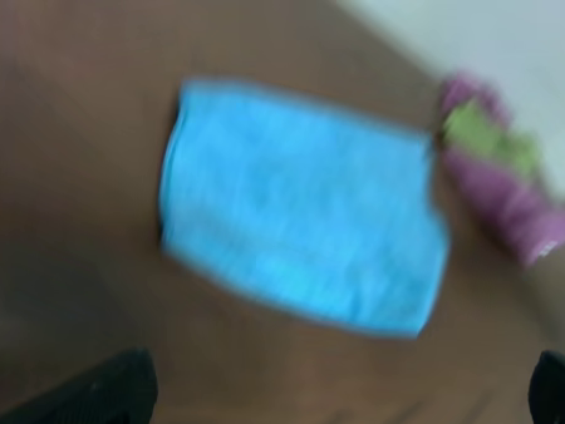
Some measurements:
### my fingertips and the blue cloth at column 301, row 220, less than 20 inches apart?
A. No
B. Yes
B.

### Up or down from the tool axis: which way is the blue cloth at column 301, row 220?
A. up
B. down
B.

